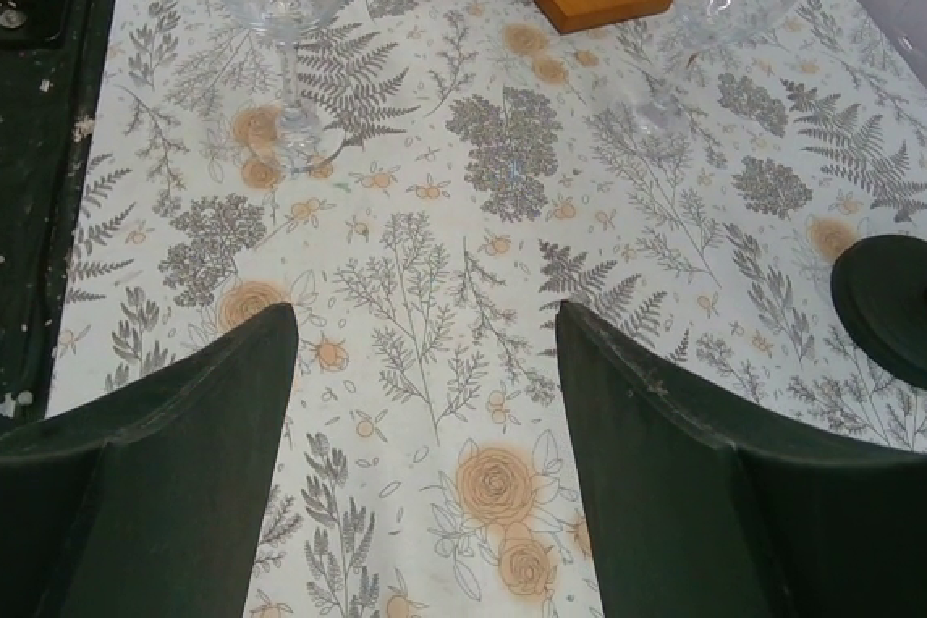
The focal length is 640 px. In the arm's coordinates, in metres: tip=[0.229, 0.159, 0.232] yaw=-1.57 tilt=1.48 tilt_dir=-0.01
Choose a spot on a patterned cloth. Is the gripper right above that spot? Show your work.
Patterned cloth: pixel (497, 190)
Spot straight below the gripper: (375, 513)
Offset right in the image ≈ 0.075 m
Offset up in the image ≈ 0.215 m
Image right, in the arm's axes = (cos(yaw), sin(yaw)) = (cos(-1.57), sin(-1.57)) = (0.001, -1.000)
Image up, in the arm's axes = (-sin(yaw), cos(yaw)) = (1.000, 0.001)
Move = offset right × image right + offset up × image up = 0.075 × (0.001, -1.000) + 0.215 × (1.000, 0.001) = (0.215, -0.075) m
Goal = tip + move = (0.229, 0.159) + (0.215, -0.075) = (0.444, 0.084) m
Length of the move = √(0.215² + (-0.075)²) = 0.228 m
Lined up (within 0.02 m)? 0.228 ≥ 0.02, so no
